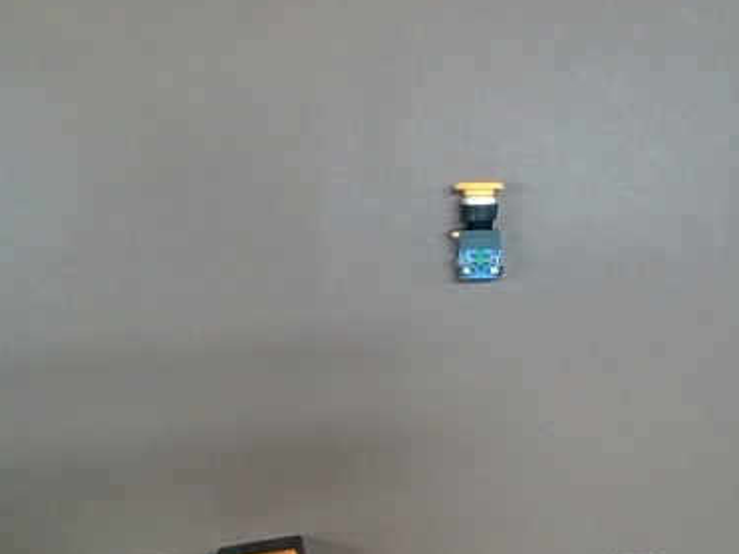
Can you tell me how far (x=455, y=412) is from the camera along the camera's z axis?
63.1 cm

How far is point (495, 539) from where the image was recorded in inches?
24.98

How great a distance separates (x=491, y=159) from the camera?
616mm

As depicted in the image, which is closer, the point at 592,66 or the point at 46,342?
the point at 592,66

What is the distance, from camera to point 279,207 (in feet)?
2.078

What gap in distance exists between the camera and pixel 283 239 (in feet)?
2.082

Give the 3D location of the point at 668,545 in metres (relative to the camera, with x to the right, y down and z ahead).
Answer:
(0.253, 0.227, 0.622)

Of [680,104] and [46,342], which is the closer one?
[680,104]

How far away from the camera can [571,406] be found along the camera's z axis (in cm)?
62.2

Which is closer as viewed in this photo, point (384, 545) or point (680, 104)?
point (680, 104)

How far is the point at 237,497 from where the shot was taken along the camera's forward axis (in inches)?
25.59

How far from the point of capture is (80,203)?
647mm

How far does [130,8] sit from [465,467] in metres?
0.459

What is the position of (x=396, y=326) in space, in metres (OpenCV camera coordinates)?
(0.023, 0.041, 0.631)

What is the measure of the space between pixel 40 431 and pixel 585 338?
0.456m

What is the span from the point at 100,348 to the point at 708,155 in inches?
20.50

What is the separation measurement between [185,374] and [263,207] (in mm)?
151

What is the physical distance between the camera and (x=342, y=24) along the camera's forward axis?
24.43 inches

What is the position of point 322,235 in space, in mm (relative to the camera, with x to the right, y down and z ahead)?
(-36, -33, 632)

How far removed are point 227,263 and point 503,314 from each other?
8.99 inches

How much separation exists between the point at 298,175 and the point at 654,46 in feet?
0.997
